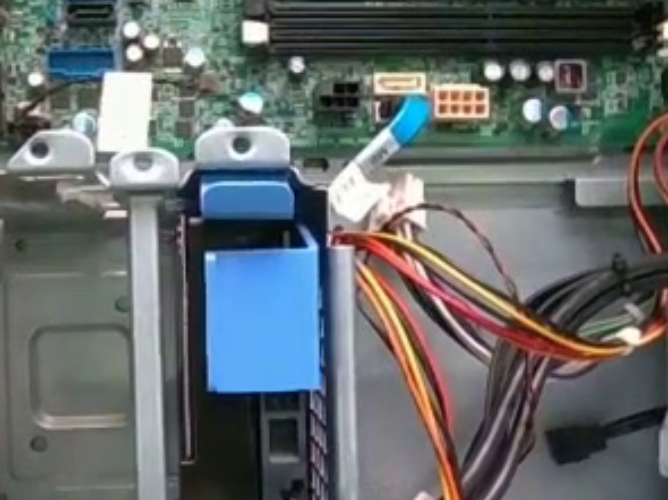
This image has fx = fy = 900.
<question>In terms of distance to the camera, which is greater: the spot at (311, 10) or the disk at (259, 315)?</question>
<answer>spot at (311, 10)</answer>
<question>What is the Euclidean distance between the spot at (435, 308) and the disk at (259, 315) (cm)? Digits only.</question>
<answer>14.2</answer>
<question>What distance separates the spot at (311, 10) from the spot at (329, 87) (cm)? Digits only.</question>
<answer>2.8</answer>
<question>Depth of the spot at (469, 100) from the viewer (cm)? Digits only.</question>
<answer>30.8</answer>
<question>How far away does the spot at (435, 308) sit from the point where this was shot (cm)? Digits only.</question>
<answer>29.8</answer>
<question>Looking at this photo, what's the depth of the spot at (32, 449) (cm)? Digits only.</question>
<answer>30.8</answer>
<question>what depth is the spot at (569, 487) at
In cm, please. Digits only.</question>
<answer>34.3</answer>
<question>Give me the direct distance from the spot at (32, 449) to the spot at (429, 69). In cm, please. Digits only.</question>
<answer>19.3</answer>
